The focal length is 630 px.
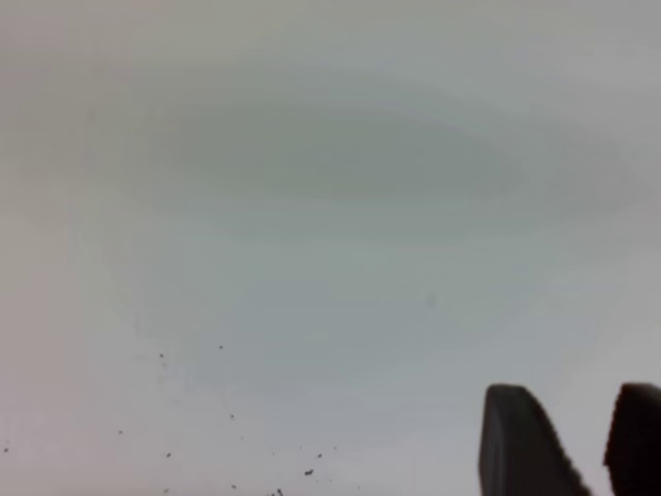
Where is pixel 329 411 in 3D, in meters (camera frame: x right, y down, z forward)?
(0.005, 0.064, 0.278)

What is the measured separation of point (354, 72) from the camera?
28.0 cm

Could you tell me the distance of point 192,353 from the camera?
278 mm

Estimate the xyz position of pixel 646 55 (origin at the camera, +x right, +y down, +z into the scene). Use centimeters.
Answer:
(14.8, -9.6, 28.7)

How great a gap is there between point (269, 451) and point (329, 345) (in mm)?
53

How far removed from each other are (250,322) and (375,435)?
75mm

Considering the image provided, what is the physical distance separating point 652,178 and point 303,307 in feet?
0.562

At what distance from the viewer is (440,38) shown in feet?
0.928

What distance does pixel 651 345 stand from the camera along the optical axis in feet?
0.950

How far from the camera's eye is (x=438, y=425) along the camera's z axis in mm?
284

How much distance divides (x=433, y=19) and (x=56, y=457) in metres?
0.252

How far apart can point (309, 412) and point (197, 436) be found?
1.94 inches

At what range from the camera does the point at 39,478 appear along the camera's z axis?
0.266 m

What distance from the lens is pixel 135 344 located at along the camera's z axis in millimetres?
276

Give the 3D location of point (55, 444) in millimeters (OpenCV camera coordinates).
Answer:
(-113, 76, 272)

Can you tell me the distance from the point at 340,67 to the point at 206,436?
0.566 ft

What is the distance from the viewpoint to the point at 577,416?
288 mm

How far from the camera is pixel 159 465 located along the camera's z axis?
10.65 inches
